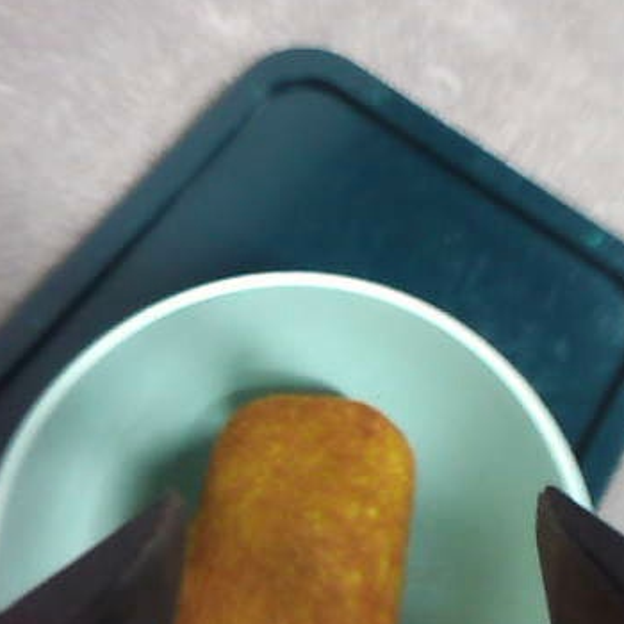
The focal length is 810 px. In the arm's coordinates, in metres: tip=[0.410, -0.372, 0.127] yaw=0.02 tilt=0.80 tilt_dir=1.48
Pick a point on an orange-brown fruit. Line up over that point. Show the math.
Orange-brown fruit: at (295, 551)
Where the gripper would land: (344, 565)
Offset right in the picture ≈ -0.010 m
Offset up in the picture ≈ 0.003 m
Picture right, in the arm's axes = (cos(yaw), sin(yaw)) = (cos(0.02), sin(0.02)) = (1.000, 0.020)
Picture up, in the arm's axes = (-sin(yaw), cos(yaw)) = (-0.020, 1.000)
Move = offset right × picture right + offset up × picture up = -0.010 × (1.000, 0.020) + 0.003 × (-0.020, 1.000) = (-0.010, 0.003) m
Goal = tip + move = (0.410, -0.372) + (-0.010, 0.003) = (0.400, -0.369) m
Length of the move = √((-0.010)² + 0.003²) = 0.010 m
Already lined up (within 0.02 m)? 0.010 < 0.02, so yes
